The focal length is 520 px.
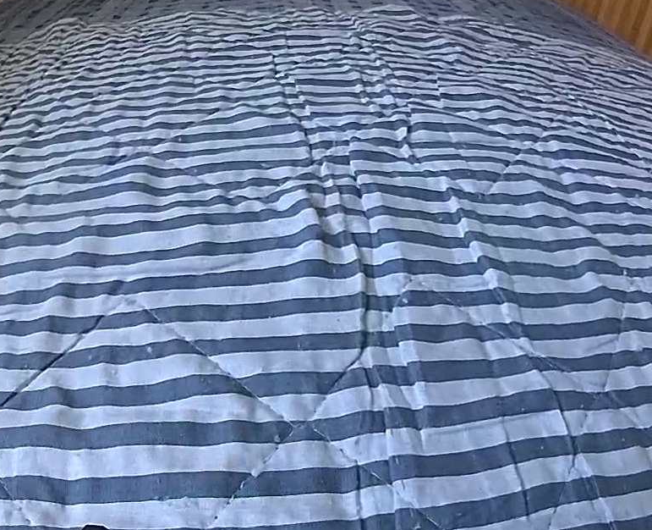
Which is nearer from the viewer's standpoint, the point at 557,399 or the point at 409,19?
the point at 557,399

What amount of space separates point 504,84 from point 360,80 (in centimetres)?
16.1

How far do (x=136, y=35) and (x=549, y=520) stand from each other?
65.2 cm

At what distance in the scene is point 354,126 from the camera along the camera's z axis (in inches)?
15.37

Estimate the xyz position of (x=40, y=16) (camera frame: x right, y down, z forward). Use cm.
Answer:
(-52.0, -49.6, 79.2)

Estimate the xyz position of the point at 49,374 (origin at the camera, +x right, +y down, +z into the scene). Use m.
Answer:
(-0.128, 0.045, 0.212)

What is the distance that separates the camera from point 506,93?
1.576 feet

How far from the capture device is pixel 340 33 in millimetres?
578

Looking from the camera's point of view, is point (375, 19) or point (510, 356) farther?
point (375, 19)

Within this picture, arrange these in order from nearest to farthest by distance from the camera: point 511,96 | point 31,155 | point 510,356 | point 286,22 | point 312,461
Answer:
1. point 312,461
2. point 510,356
3. point 31,155
4. point 511,96
5. point 286,22

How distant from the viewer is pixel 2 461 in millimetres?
177

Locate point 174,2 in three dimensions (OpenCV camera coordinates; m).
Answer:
(-0.248, -0.457, 0.778)

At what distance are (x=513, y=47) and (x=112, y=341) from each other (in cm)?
62.1

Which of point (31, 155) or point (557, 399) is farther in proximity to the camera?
point (31, 155)

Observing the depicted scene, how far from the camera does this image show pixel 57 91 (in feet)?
1.487

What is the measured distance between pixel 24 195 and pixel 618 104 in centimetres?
59.8

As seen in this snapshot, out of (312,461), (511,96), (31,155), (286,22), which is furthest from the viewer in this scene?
(286,22)

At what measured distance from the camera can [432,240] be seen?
0.964 feet

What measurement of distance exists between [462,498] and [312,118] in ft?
0.999

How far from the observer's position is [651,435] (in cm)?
20.4

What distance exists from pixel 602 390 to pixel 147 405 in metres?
0.212

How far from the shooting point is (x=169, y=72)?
47.7 centimetres

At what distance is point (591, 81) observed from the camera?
58.2cm
